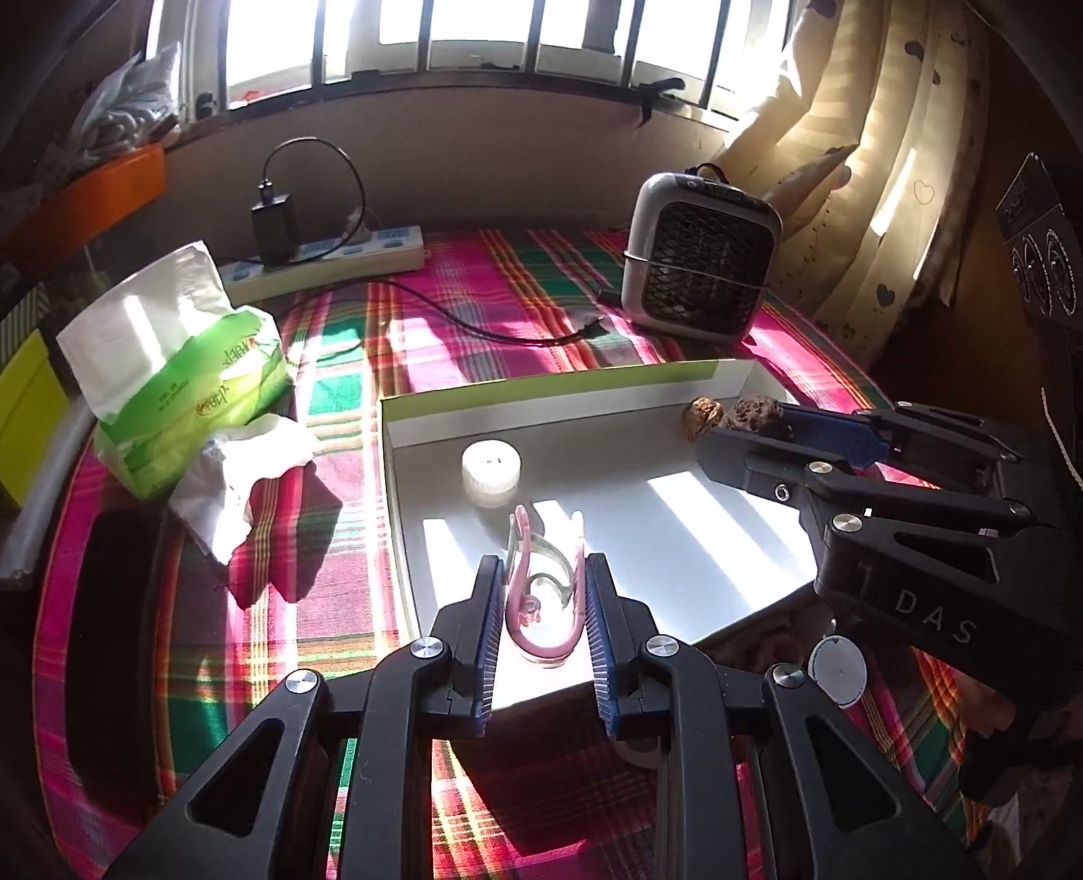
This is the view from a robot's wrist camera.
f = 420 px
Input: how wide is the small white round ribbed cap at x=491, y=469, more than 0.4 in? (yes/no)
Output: Yes
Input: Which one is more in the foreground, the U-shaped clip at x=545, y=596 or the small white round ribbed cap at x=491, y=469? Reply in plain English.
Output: Closer: the U-shaped clip
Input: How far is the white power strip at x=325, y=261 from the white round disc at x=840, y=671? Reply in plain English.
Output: roughly 18.8 in
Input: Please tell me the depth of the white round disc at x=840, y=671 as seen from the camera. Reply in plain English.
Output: I'd say 4.9 in.
